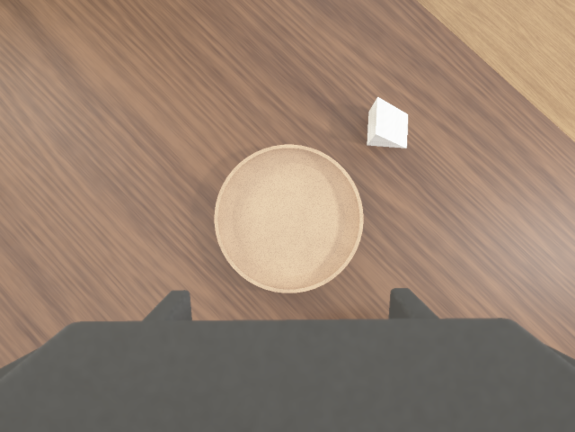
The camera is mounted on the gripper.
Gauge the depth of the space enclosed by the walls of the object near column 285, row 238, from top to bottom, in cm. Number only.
2.1
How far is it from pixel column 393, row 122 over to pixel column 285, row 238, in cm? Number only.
22.9
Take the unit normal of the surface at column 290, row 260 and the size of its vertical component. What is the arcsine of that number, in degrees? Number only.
90
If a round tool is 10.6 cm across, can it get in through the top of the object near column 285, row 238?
Yep
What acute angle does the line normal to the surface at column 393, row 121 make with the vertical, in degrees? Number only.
38
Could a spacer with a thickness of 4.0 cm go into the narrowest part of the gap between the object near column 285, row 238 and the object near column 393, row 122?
Yep
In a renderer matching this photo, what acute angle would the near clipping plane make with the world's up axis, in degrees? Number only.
84
